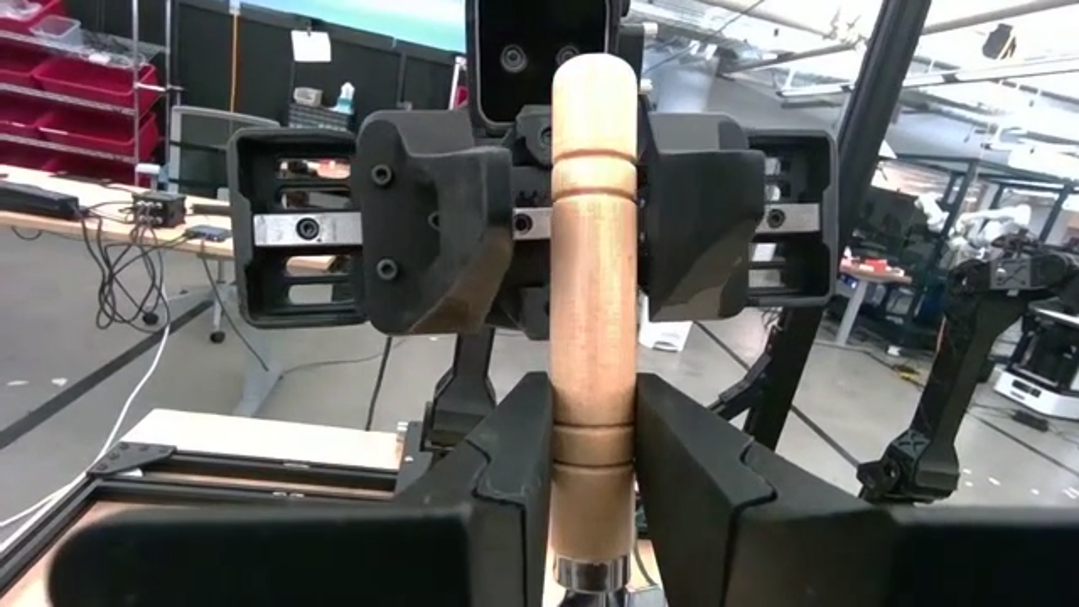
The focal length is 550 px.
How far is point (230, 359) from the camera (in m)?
2.650
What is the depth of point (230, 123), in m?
2.669
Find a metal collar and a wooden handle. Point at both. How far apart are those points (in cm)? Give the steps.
Metal collar: pixel (590, 574), depth ≈ 9.6 cm
Wooden handle: pixel (594, 253), depth ≈ 9.6 cm
Offset across the image ≈ 5.7 cm
Depth offset = 9.6 − 9.6 = 0.0 cm
Straight-line distance = √(offset across the image² + depth offset²) = √(5.7² + 0.0²) = 5.7 cm
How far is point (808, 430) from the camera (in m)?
3.220
